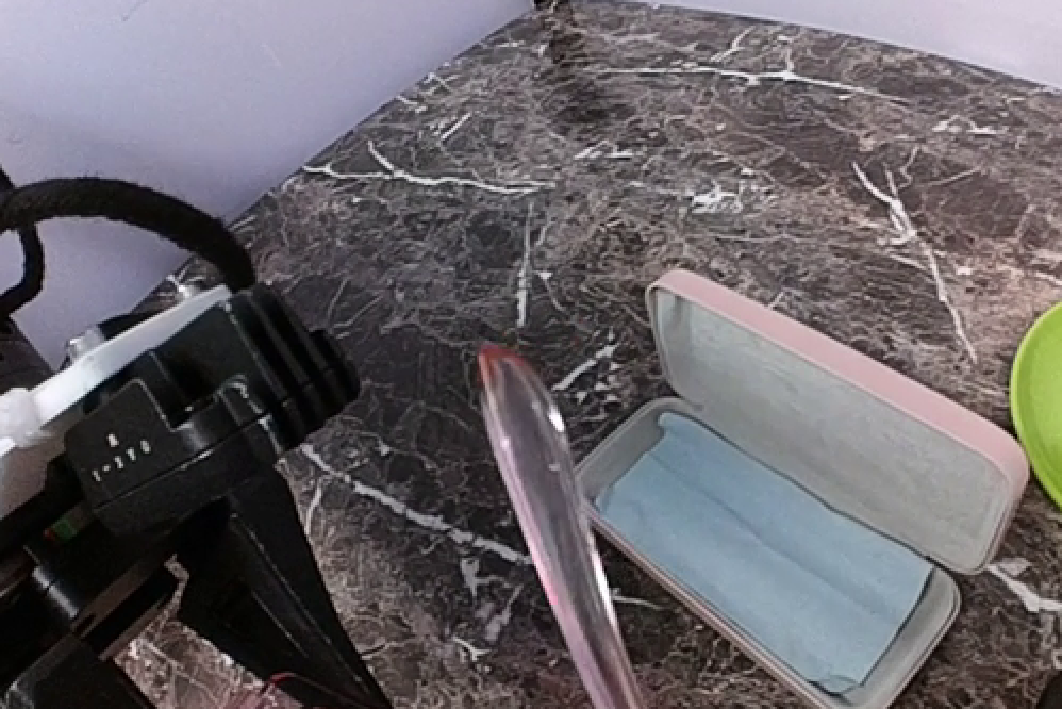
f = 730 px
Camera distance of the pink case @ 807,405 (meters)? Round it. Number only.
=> 0.26
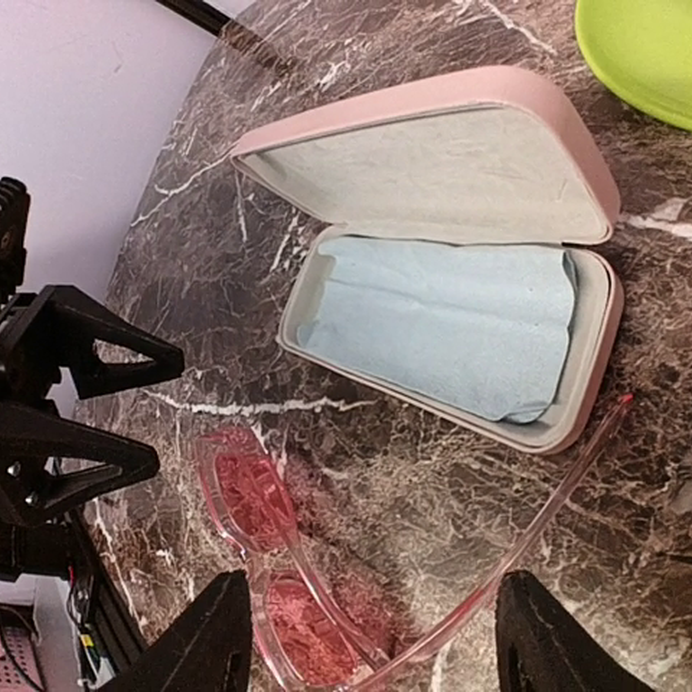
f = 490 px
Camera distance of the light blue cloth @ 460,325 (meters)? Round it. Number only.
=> 0.19
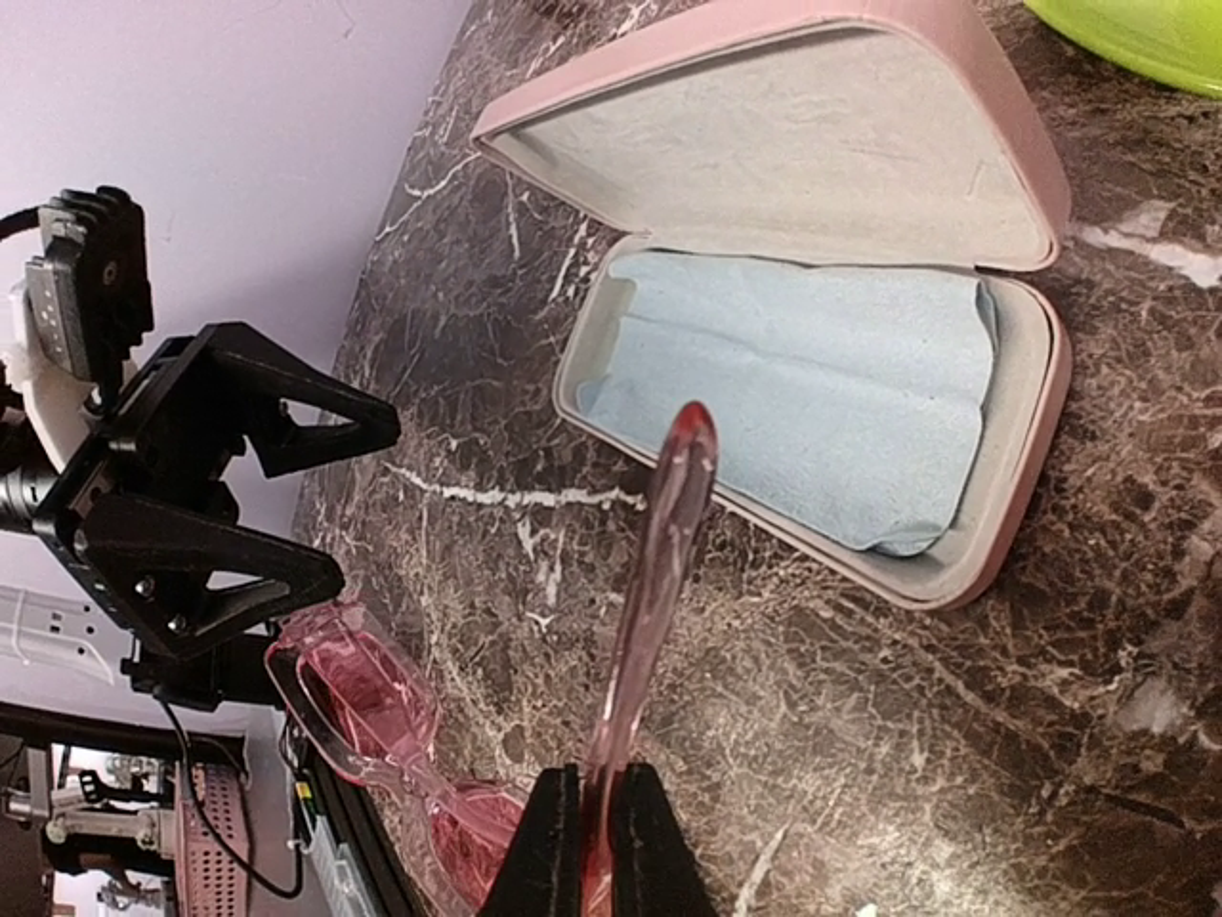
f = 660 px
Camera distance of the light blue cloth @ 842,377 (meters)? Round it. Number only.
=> 0.15
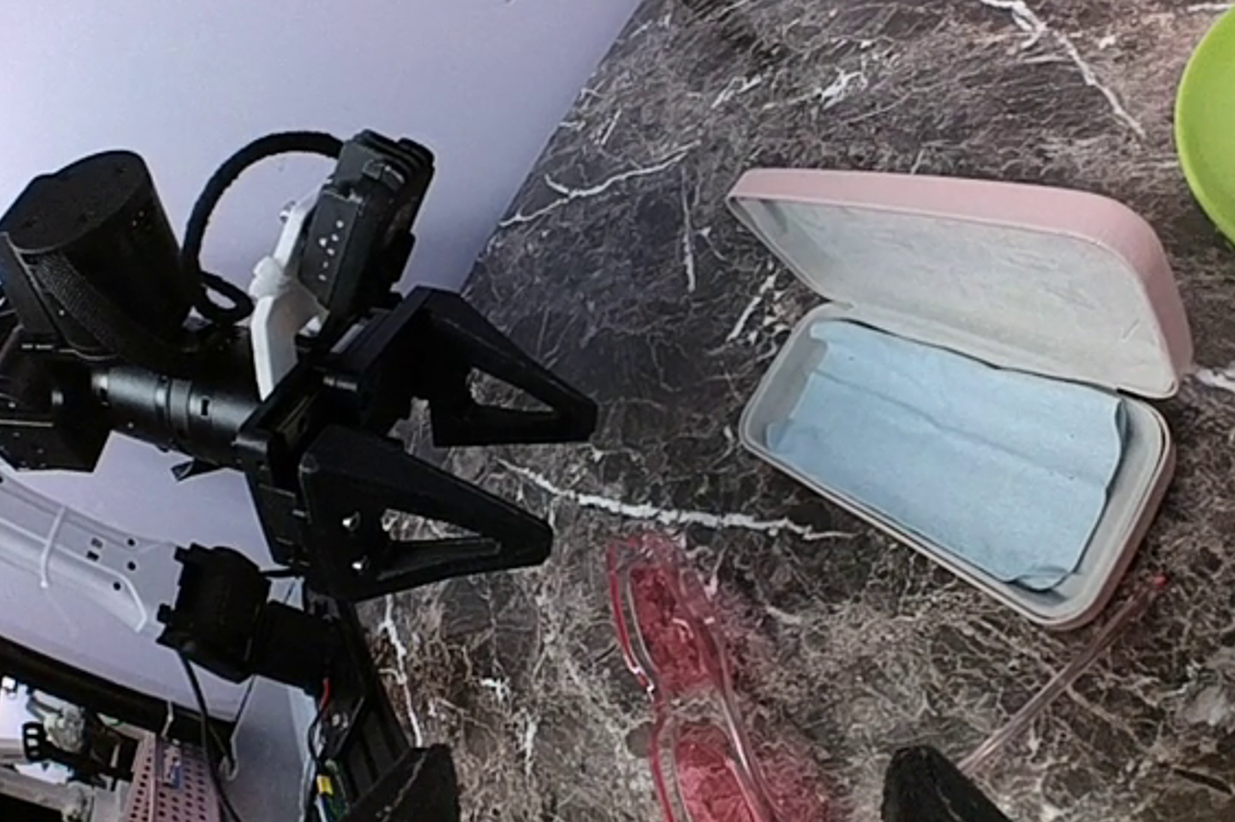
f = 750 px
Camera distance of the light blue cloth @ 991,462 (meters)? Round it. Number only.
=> 0.22
